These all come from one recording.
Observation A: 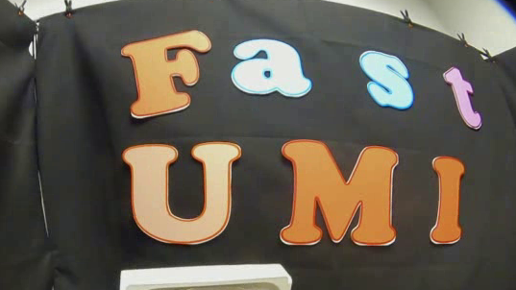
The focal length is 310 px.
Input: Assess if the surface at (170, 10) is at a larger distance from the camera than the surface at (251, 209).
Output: yes
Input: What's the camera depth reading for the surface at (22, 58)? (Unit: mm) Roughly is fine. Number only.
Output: 792
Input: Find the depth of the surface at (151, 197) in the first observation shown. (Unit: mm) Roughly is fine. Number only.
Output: 811
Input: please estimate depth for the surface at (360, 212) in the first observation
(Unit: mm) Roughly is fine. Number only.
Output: 850
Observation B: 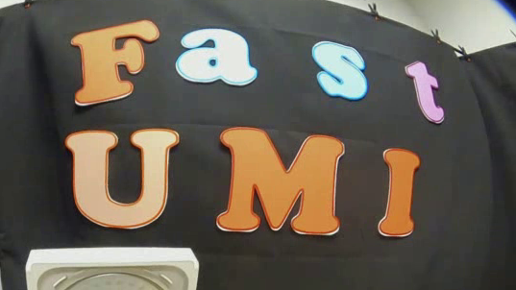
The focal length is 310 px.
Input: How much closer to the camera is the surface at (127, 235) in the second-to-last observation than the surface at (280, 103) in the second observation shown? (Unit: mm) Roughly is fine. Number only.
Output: 125
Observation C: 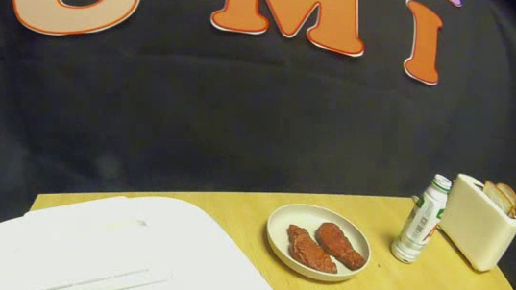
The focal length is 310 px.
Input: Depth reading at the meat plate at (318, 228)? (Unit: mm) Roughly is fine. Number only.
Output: 584
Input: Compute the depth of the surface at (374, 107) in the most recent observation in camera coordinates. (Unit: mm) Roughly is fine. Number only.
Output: 771
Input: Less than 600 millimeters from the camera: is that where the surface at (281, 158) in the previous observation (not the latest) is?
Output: no
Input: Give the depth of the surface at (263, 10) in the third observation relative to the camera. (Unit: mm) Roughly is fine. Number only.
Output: 614
